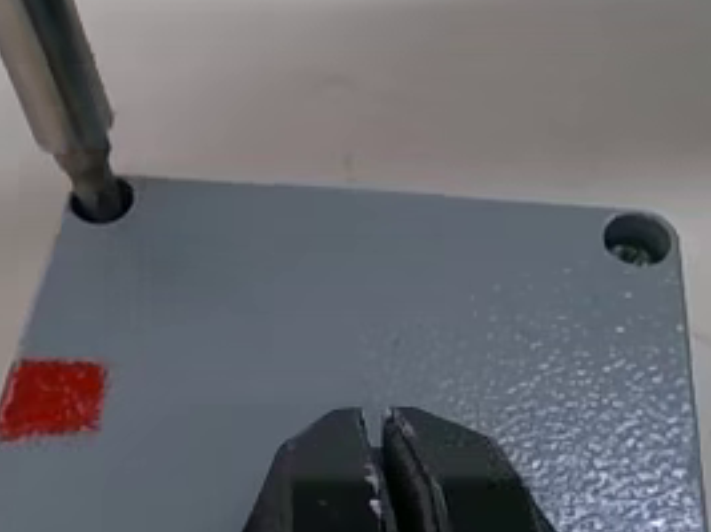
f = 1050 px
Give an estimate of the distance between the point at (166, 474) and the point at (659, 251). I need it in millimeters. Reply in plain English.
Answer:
They're about 60 millimetres apart.
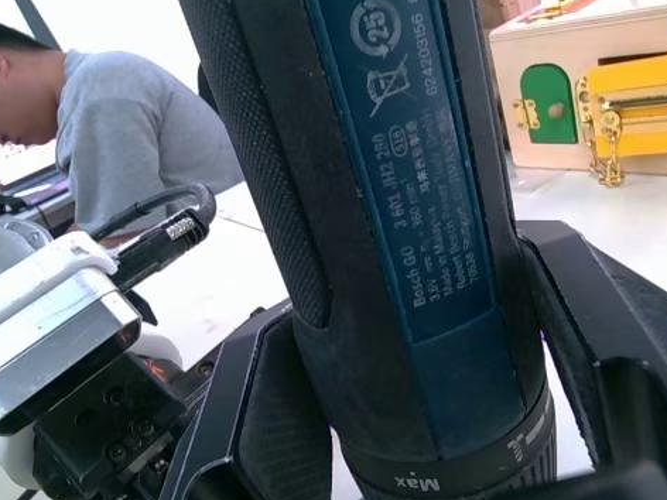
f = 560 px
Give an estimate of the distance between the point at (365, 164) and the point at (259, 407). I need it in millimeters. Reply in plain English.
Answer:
They're about 33 millimetres apart.
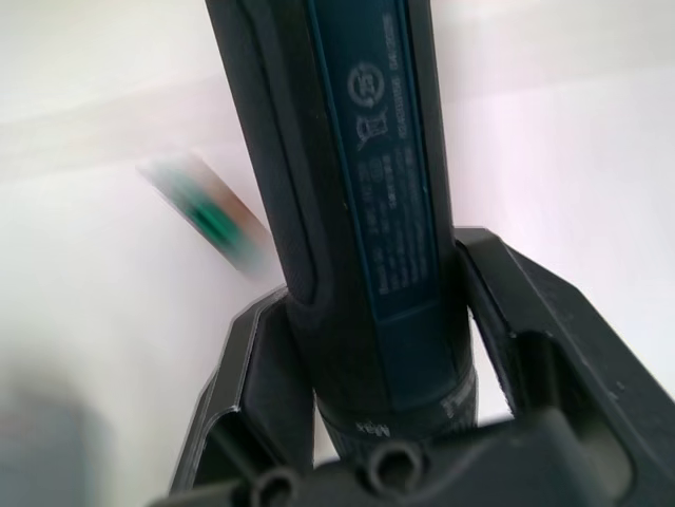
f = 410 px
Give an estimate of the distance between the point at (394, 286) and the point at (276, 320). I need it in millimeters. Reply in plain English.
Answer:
They're about 24 millimetres apart.
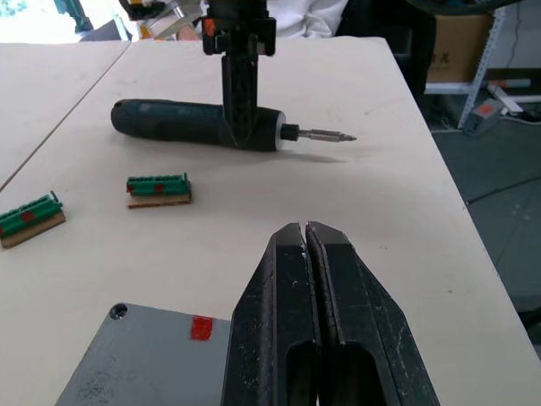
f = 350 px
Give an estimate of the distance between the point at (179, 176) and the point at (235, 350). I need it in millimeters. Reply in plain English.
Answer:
They're about 234 millimetres apart.
